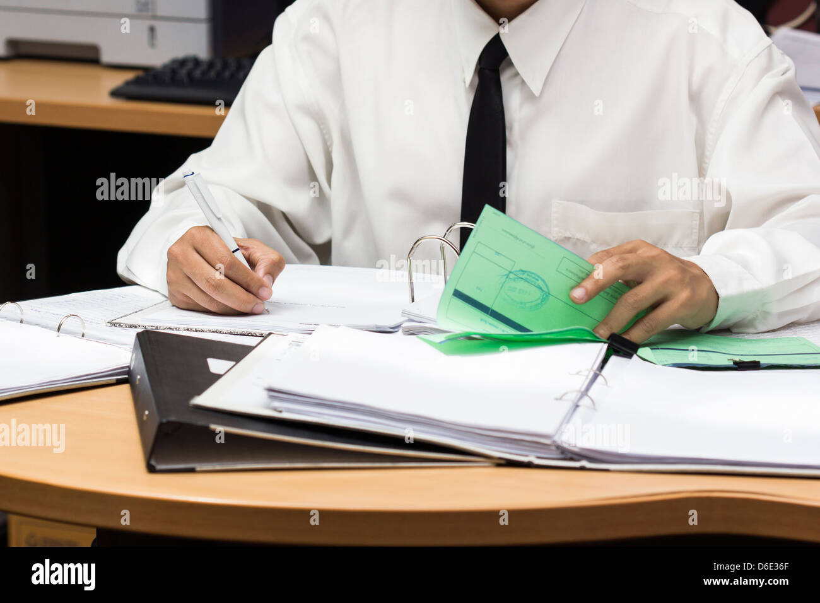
**Question:** How far from the camera would you say the ballpoint pen is?
**Answer:** 4.4 ft

**Question:** Any idea how far the ballpoint pen at (x=212, y=212) is from the green document at (x=518, y=283)?
**Answer:** 1.2 ft

**Question:** i need the depth for the green document at (x=518, y=283)
**Answer:** 3.8 ft

